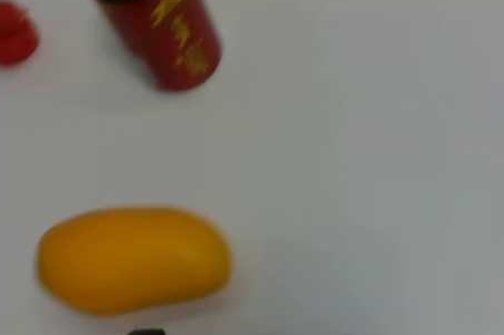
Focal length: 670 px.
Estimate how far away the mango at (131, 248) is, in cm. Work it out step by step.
Real span ≈ 5.9 cm
Opposite edges: (126, 208), (140, 308)
Apparent span = √((140 − 126)² + (308 − 208)²) = 101 px
Depth = focal length × real span ÷ apparent span = 670 × 5.9 ÷ 101 = 39.1 cm
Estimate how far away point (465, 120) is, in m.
0.44
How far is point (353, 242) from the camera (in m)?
0.41
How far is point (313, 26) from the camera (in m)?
0.50
